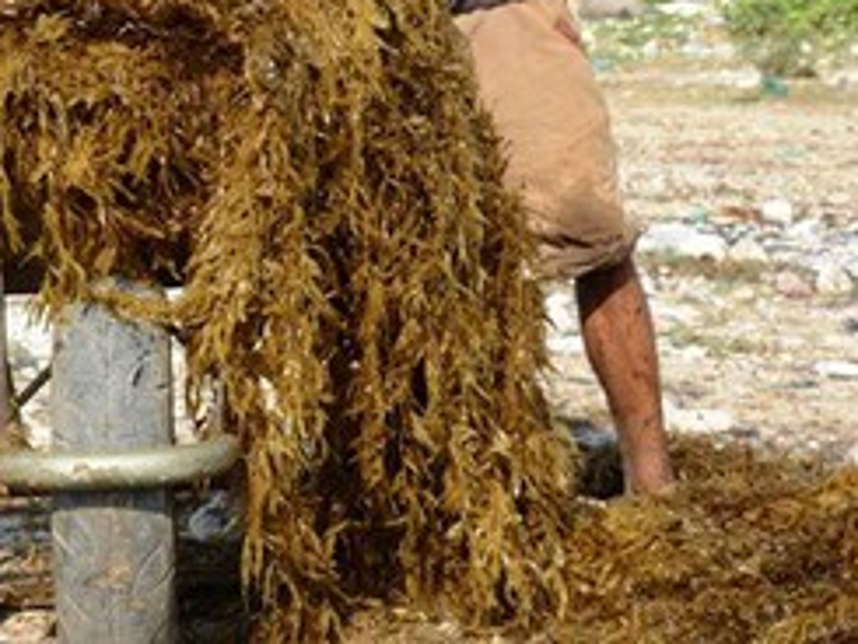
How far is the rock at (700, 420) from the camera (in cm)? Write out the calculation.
Opposite edges: (665, 415), (736, 425)
Physical size ~ 19.0 cm
Size in pixels = sqrt((736 - 665)**2 + (425 - 415)**2) = 72 px
Focal length ~ 2510 px
Distance from the camera = focal length * physical size / size in pixels = 2510 * 19.0 / 72 = 662.4 cm
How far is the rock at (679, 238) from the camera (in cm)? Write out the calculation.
Opposite edges: (640, 241), (729, 243)
Physical size ~ 35.4 cm
Size in pixels = sqrt((729 - 640)**2 + (243 - 241)**2) = 89 px
Distance from the camera = focal length * physical size / size in pixels = 2510 * 35.4 / 89 = 998.4 cm
